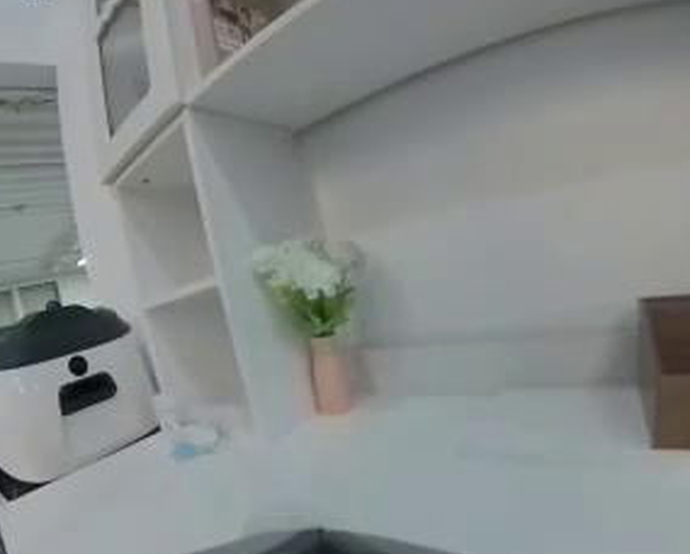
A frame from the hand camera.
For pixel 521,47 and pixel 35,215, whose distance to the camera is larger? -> pixel 35,215
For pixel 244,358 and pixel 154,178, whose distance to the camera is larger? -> pixel 154,178
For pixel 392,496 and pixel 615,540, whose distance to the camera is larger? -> pixel 392,496
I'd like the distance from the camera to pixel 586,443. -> roughly 11.7 inches
